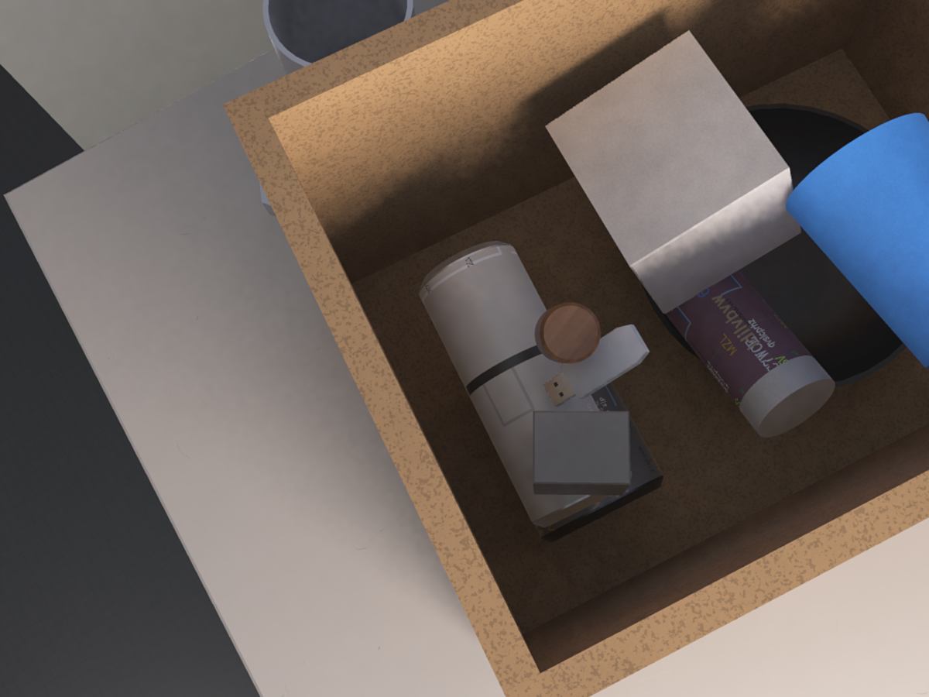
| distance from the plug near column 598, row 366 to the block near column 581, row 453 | 5.1 cm |
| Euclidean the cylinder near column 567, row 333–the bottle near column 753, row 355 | 10.9 cm |
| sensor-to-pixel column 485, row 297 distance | 44.1 cm |
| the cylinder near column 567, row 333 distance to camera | 39.4 cm |
